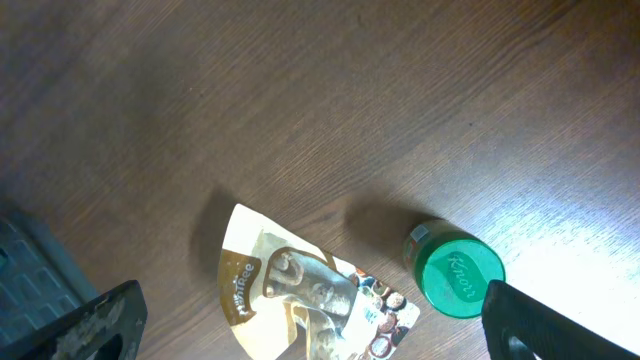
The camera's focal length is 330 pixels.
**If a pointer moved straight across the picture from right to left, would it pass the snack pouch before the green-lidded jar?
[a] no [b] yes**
a

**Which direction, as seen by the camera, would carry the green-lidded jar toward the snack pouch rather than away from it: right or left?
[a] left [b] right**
a

